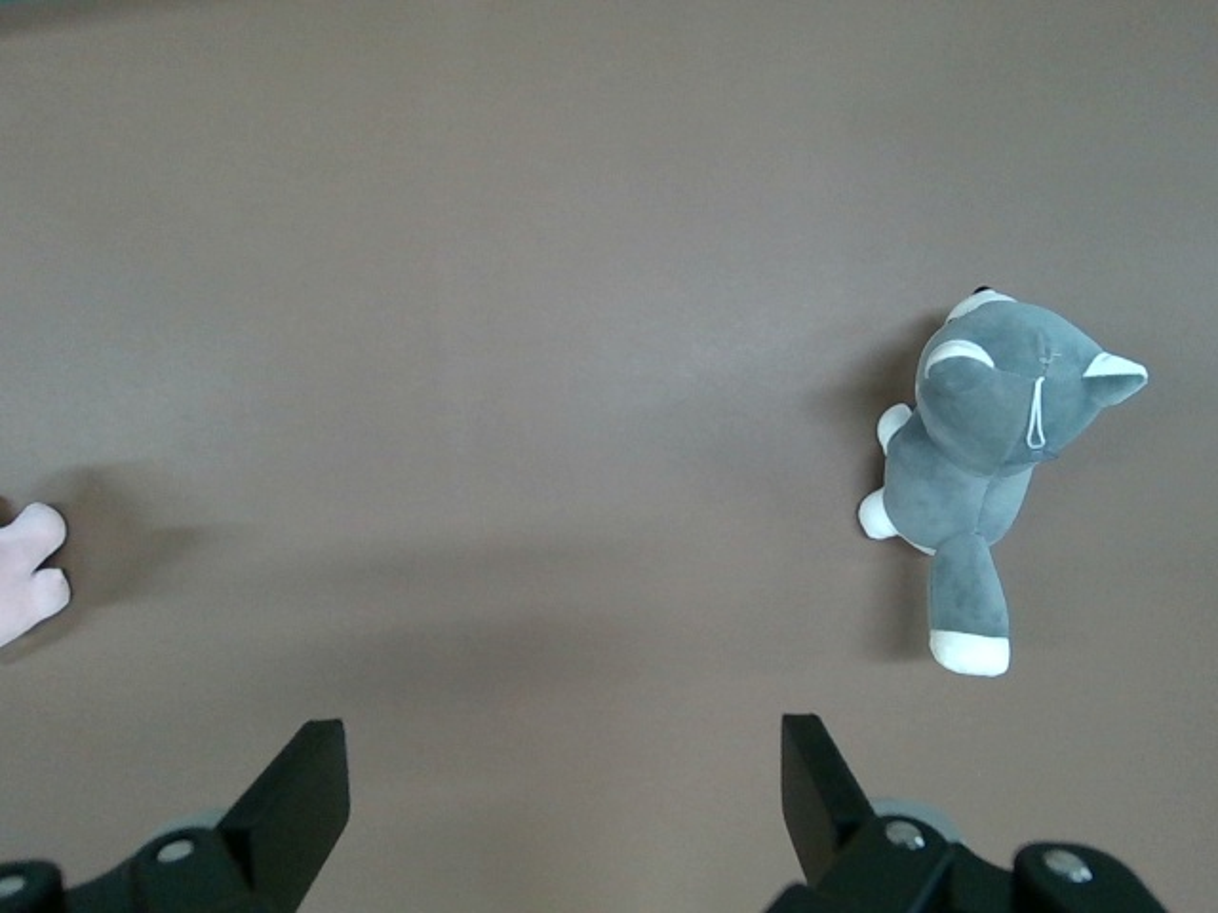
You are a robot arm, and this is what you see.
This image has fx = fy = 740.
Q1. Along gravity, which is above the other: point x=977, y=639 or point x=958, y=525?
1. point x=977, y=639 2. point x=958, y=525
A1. 1.

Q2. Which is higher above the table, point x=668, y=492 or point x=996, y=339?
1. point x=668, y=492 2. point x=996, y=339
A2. 2.

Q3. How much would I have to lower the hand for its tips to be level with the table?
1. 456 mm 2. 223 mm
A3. 1.

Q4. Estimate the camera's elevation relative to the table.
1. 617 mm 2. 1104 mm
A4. 1.

